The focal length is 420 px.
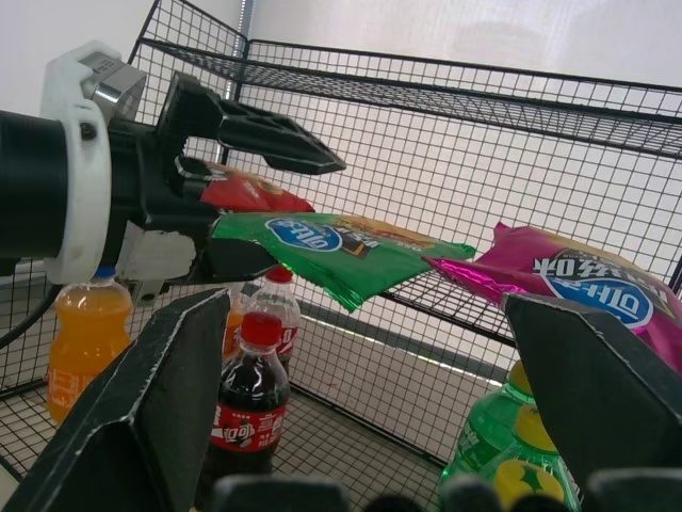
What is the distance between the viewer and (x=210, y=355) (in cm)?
8.9

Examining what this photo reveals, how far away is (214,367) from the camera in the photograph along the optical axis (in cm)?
9.2

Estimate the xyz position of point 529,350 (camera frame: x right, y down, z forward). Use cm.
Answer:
(4.3, 2.0, 9.3)

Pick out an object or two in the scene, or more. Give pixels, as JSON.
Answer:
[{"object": "bag", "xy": [341, 254]}]

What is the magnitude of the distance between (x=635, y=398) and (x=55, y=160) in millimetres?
150

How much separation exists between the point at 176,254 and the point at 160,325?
3.38 inches

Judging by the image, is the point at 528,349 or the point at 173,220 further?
the point at 173,220

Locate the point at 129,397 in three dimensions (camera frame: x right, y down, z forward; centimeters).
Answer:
(-3.0, 2.0, 6.0)

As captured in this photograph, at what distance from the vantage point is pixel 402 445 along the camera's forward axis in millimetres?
429

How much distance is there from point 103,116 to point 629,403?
0.543 ft

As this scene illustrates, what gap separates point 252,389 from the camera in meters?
0.295

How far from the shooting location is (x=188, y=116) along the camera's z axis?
15.4 centimetres

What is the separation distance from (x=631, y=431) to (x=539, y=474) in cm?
15.0

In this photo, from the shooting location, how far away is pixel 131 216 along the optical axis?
0.480 ft

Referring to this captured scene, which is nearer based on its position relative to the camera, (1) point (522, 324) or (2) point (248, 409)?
(1) point (522, 324)

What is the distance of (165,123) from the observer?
0.153 m

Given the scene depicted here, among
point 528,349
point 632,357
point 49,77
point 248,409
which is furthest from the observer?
point 248,409

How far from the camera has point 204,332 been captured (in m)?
0.084
